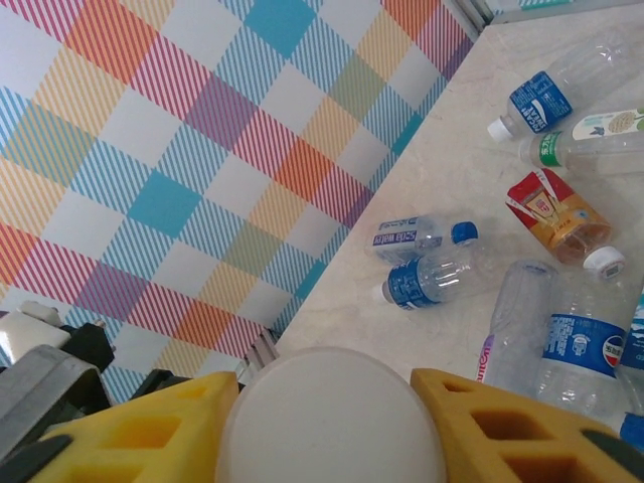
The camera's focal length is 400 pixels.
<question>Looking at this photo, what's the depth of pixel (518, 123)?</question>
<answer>Approximately 0.498 meters.</answer>
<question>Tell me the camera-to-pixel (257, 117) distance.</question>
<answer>Approximately 0.649 meters.</answer>
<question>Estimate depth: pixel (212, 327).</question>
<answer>Approximately 0.760 meters.</answer>
